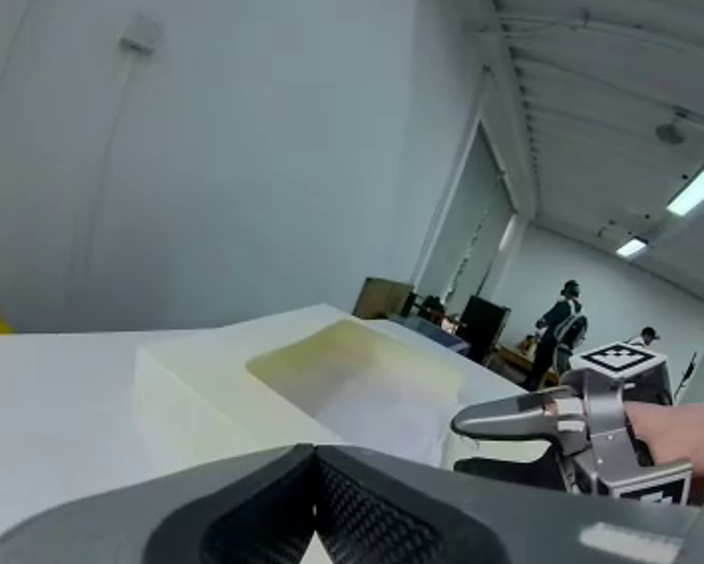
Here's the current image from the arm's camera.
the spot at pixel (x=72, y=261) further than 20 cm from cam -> Yes
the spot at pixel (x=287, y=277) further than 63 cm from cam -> Yes
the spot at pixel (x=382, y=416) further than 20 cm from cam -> Yes
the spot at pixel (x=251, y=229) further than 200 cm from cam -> No
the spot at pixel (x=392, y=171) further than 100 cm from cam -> Yes
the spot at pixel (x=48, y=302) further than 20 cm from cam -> Yes
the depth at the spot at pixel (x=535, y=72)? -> About 194.9 cm
